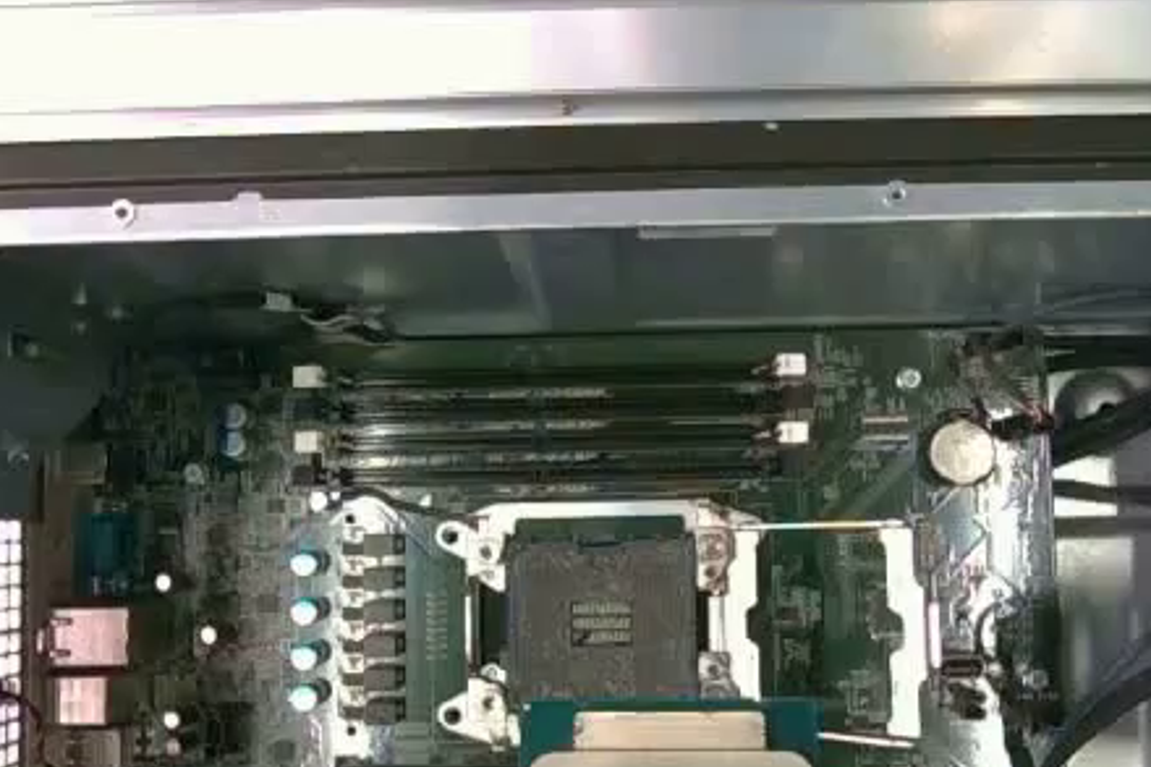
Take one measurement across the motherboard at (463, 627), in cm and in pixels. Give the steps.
Physical size ≈ 30.2 cm
Edge pixels: (49, 626), (1050, 629)
Size in pixels = √((1050 - 49)² + (629 - 626)²) = 1001 px
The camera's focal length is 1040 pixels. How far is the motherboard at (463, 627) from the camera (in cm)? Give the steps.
Distance = focal length · physical size / size in pixels = 1040 · 30.2 / 1001 = 31.4 cm
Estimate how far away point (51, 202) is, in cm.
18.7
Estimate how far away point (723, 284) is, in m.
0.277
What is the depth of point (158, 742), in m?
0.324
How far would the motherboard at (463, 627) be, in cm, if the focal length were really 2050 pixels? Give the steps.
Distance = focal length · physical size / size in pixels = 2050 · 30.2 / 1001 = 61.8 cm
